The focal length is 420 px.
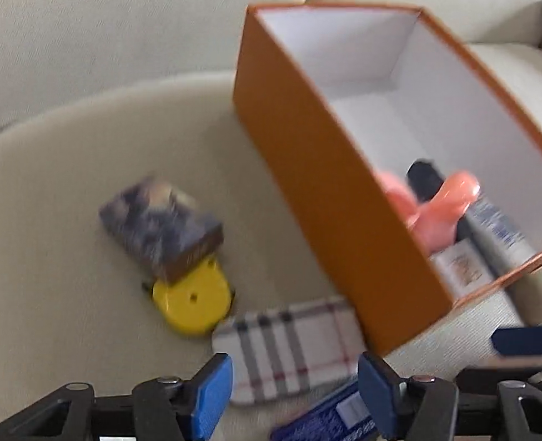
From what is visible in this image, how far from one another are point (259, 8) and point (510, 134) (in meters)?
0.262

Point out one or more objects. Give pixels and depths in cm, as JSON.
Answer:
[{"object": "yellow disc", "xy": [193, 303], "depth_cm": 28.5}, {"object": "sofa seat", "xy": [15, 237], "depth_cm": 30.7}, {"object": "dark card box", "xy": [162, 226], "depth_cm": 29.5}, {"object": "plaid case", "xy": [287, 348], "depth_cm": 27.7}, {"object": "orange box", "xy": [337, 203], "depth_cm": 28.8}]

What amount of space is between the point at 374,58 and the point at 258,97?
0.176 m

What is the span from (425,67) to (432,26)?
0.162 ft

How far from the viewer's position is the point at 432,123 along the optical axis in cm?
44.5

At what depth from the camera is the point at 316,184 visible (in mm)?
309

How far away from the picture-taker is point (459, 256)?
0.307 metres

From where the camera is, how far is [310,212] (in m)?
0.330

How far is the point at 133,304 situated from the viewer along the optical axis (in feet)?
0.951

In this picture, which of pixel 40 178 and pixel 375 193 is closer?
pixel 375 193

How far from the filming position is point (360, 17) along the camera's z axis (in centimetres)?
38.8

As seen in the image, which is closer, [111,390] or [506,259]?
[111,390]

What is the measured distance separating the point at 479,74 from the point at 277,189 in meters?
0.236

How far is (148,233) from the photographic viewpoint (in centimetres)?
29.0

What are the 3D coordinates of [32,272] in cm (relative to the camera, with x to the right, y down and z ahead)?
(-19.0, 3.7, 29.0)

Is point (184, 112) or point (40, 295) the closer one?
point (40, 295)

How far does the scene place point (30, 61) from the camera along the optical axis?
38.5 cm

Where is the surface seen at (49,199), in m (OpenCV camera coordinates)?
(-0.197, -0.022, 0.335)
